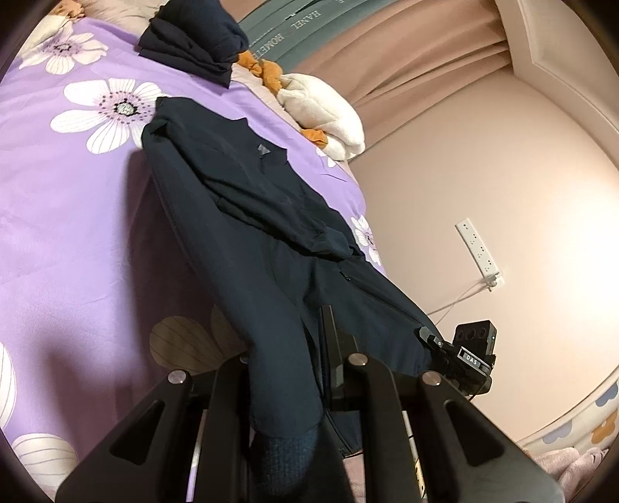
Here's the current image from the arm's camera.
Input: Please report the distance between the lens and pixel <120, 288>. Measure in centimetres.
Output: Roughly 16.2 cm.
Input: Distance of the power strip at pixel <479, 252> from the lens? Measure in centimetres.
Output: Its depth is about 98.7 cm.
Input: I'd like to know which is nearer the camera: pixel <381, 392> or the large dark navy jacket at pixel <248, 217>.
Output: The closer one is pixel <381, 392>.
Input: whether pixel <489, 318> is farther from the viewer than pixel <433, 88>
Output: Nope
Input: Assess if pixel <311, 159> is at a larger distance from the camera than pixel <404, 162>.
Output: Nope
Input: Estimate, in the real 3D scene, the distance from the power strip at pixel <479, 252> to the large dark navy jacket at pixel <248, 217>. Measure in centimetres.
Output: Looks like 115.0 cm.
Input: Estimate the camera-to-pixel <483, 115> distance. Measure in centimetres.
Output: That's 111.9 cm.
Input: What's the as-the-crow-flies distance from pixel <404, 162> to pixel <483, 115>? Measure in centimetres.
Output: approx 73.9 cm
